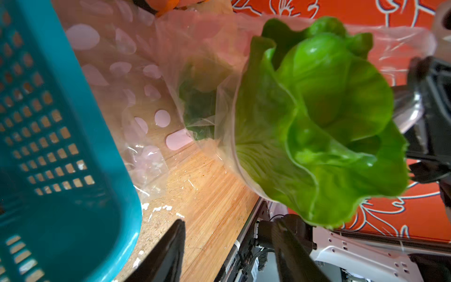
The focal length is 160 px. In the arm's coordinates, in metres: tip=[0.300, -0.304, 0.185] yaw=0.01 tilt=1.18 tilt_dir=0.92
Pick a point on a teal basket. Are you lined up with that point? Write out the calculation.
Teal basket: at (71, 207)
Spot straight below the gripper: (110, 213)
Gap right in the image ≈ -0.047 m
Gap up in the image ≈ 0.009 m
Image right, in the arm's axes = (cos(yaw), sin(yaw)) = (cos(0.01), sin(0.01)) = (1.000, 0.010)
Image up, in the arm's axes = (-sin(yaw), cos(yaw)) = (-0.010, 1.000)
Move = gap right × image right + gap up × image up = -0.047 × (1.000, 0.010) + 0.009 × (-0.010, 1.000) = (-0.047, 0.009) m
Goal = tip + move = (0.300, -0.304) + (-0.047, 0.009) = (0.253, -0.295) m
Distance to move = √((-0.047)² + 0.009²) = 0.048 m
Lined up (within 0.02 m)? 0.048 ≥ 0.02, so no
